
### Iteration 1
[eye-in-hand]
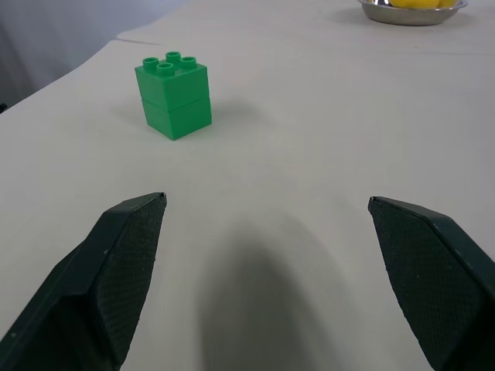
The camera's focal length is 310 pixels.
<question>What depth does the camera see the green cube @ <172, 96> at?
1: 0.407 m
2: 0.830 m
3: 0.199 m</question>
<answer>3</answer>

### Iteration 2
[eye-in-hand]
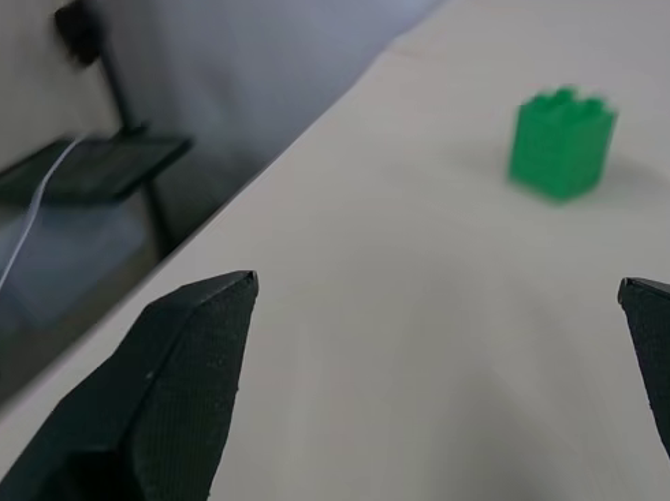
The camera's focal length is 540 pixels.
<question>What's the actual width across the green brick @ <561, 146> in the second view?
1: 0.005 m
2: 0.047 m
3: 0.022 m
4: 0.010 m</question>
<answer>2</answer>
